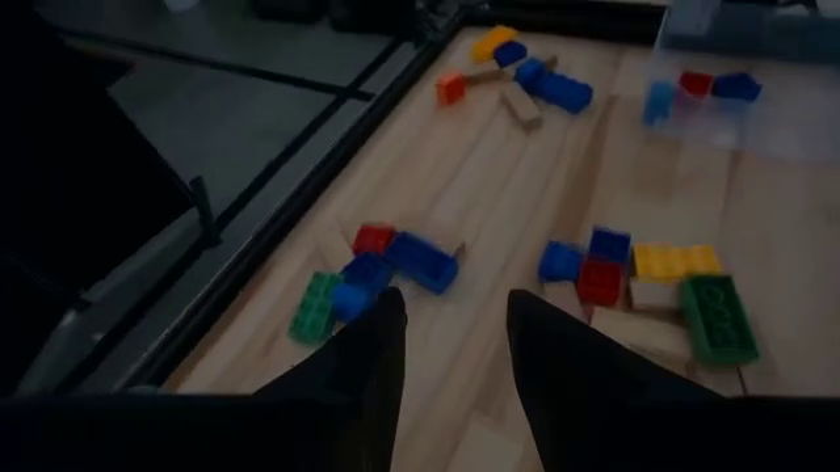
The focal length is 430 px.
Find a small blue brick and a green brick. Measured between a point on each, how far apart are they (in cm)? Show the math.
Small blue brick: pixel (561, 260), depth ≈ 36.4 cm
Green brick: pixel (718, 325), depth ≈ 29.5 cm
Gap in the image plane ≈ 9.9 cm
Depth gap = 36.4 - 29.5 = 6.9 cm
Straight-line distance = sqrt(gap in the image plane^2 + depth gap^2) = sqrt(9.9^2 + 6.9^2) = 12.1 cm
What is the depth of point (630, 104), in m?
0.502
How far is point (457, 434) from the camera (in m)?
0.312
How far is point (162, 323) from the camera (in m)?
1.442
